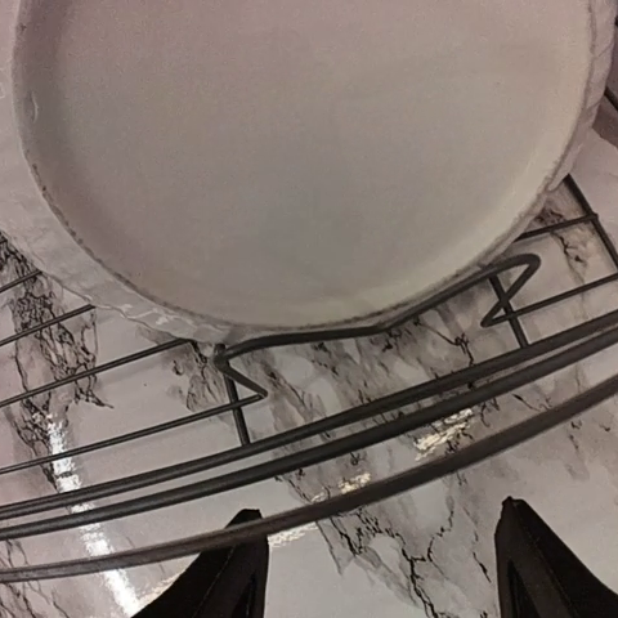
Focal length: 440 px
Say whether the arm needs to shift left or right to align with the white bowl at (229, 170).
Left, judging by the image.
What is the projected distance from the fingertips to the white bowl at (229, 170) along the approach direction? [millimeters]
Approx. 28 millimeters.
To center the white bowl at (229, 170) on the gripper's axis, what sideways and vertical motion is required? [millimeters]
Move the gripper 32 millimeters left and 74 millimeters up.
